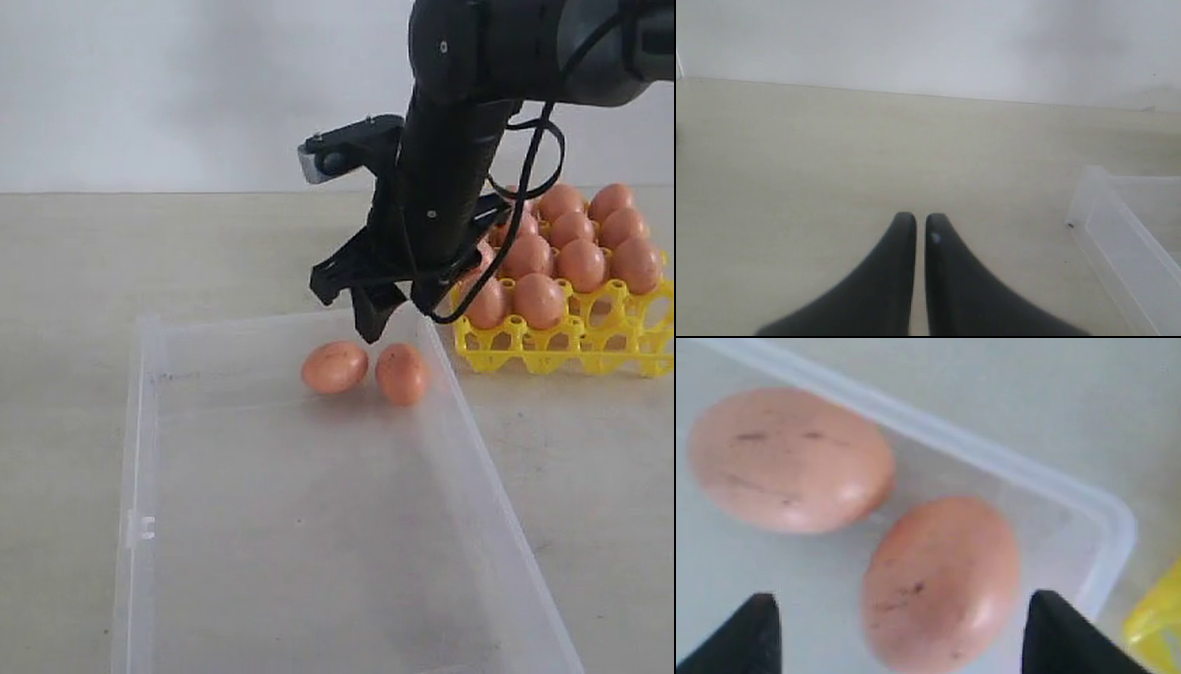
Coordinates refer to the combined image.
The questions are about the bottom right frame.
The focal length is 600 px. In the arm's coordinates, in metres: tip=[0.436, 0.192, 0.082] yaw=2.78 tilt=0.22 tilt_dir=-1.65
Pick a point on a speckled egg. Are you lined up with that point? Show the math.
Speckled egg: at (941, 584)
Going straight down, the gripper lands at: (911, 573)
Offset right in the image: about 0.007 m
Offset up in the image: about -0.003 m
Image right, in the arm's axes = (cos(yaw), sin(yaw)) = (cos(2.78), sin(2.78)) = (-0.935, 0.354)
Image up, in the arm's axes = (-sin(yaw), cos(yaw)) = (-0.354, -0.935)
Move = offset right * image right + offset up * image up = 0.007 * (-0.935, 0.354) + (-0.003) * (-0.354, -0.935) = (-0.005, 0.005) m
Target = tip + move = (0.436, 0.192) + (-0.005, 0.005) = (0.431, 0.197) m
Length of the move = sqrt((-0.005)^2 + 0.005^2) = 0.007 m
Lined up (within 0.02 m)? 0.007 < 0.02, so yes
